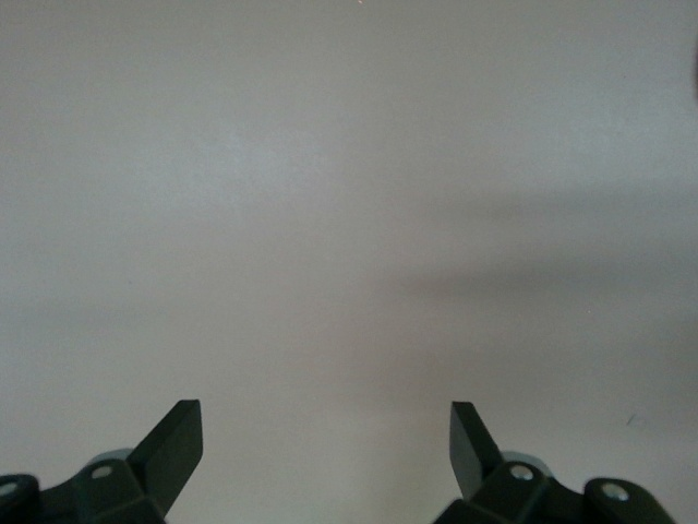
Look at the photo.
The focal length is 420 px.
Estimate how far point <638, 185> lies from point <147, 439> in the physical scene.
A: 330 mm B: 627 mm
Answer: B
How much distance lies between point <13, 317> and point <393, 166>, point to point?
A: 599 mm B: 1126 mm
Answer: A
How far from the camera would you say point <491, 83> is?
A: 251 mm B: 56 mm C: 119 mm D: 532 mm
Answer: D
Please report the distance between the lens and point <638, 185>.
A: 547 mm B: 262 mm C: 1140 mm
Answer: A
